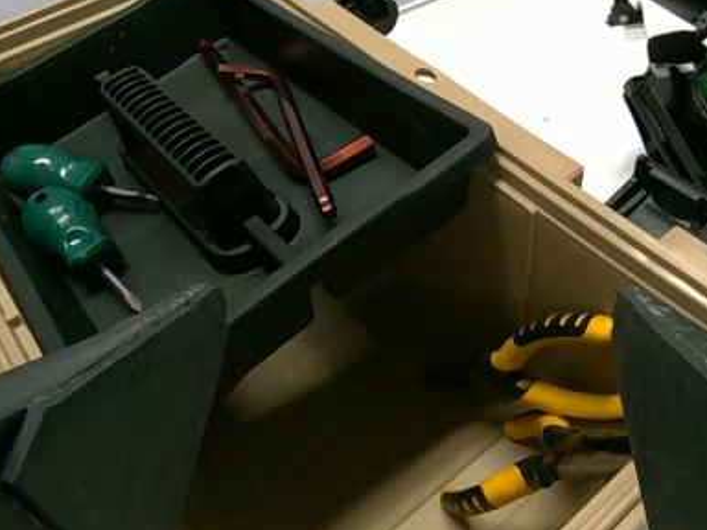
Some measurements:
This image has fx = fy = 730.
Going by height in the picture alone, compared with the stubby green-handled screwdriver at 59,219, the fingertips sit lower.
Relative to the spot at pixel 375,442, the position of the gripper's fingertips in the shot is higher.
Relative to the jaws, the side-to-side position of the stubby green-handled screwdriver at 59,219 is 19 cm to the left.
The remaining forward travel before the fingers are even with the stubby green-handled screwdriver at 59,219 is 15 cm.
